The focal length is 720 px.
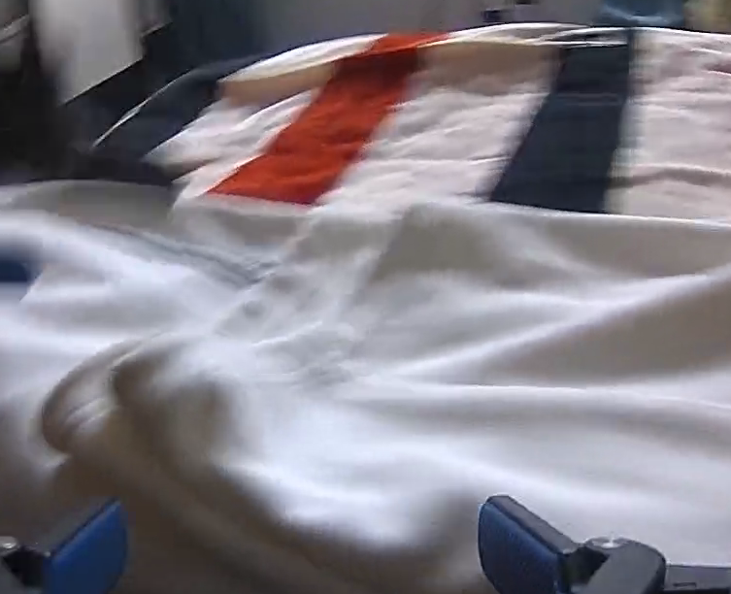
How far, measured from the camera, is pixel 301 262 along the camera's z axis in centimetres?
36.8

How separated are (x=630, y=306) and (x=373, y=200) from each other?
0.258 metres

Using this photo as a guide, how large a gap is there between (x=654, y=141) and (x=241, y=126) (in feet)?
1.185

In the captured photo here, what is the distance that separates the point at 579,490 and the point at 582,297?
0.131 metres

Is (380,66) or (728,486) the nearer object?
(728,486)

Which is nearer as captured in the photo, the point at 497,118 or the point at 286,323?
the point at 286,323

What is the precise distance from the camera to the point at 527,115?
585 millimetres

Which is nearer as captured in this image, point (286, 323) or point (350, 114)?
point (286, 323)

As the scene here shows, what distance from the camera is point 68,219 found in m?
0.481

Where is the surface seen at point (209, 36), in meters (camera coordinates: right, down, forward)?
(-0.429, -0.741, 1.922)

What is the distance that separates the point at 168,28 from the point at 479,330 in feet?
6.298

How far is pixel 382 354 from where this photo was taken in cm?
30.5

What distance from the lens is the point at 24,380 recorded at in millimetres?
281

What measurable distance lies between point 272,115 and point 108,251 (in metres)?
0.298

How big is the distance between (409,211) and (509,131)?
0.232m

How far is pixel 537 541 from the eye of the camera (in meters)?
0.108

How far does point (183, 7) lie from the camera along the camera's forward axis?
1.897 m

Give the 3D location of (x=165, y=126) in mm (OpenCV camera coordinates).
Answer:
(-193, -169, 678)

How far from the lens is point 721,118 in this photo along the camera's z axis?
523 mm

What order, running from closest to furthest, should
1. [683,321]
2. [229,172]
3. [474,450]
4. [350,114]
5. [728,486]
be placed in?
1. [728,486]
2. [474,450]
3. [683,321]
4. [229,172]
5. [350,114]

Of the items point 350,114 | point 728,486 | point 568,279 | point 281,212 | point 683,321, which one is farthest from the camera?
point 350,114

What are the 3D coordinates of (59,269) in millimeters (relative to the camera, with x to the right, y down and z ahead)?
(-173, -17, 386)

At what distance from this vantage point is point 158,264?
0.399m
